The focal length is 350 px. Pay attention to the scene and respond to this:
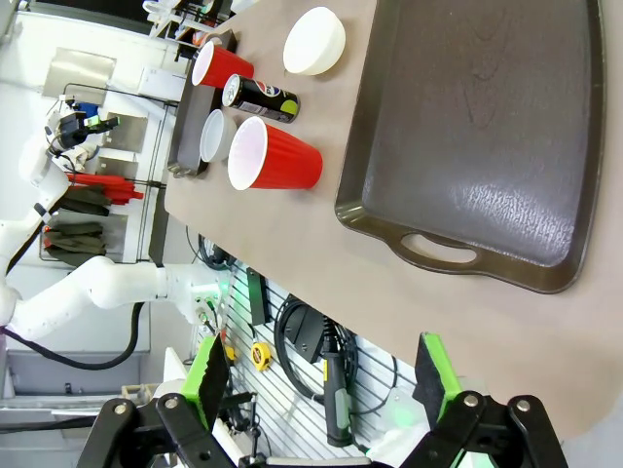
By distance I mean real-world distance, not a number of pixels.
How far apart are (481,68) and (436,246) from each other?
0.193m

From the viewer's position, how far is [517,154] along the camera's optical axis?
11.03 inches

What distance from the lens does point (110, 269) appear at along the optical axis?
2.654 feet

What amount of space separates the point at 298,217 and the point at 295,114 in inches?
6.81

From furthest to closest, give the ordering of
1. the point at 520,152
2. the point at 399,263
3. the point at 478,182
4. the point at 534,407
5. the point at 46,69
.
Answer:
the point at 46,69 → the point at 399,263 → the point at 478,182 → the point at 520,152 → the point at 534,407

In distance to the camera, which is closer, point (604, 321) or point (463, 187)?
point (604, 321)

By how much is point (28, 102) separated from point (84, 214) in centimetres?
152.0

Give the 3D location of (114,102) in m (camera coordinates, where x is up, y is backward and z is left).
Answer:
(1.598, -3.403, 2.279)

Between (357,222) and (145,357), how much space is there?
17.416ft

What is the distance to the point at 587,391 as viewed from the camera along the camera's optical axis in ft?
0.699

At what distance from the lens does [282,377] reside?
0.777m

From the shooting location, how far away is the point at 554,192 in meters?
0.253

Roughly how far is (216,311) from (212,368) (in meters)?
0.917

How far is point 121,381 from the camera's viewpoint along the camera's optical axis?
13.892 feet

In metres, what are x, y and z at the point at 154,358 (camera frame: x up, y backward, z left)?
(-1.599, -4.351, 2.176)

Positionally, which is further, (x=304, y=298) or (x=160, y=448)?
(x=304, y=298)

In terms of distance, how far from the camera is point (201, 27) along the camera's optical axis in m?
2.599

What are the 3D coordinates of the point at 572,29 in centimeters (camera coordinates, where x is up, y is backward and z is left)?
(20.1, -22.3, -24.7)

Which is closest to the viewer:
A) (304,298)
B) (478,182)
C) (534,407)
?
(534,407)

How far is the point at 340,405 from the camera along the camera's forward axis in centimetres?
57.8

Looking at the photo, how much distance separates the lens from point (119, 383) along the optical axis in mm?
4219

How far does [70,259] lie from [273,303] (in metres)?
3.763

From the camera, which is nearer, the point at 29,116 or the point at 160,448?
the point at 160,448
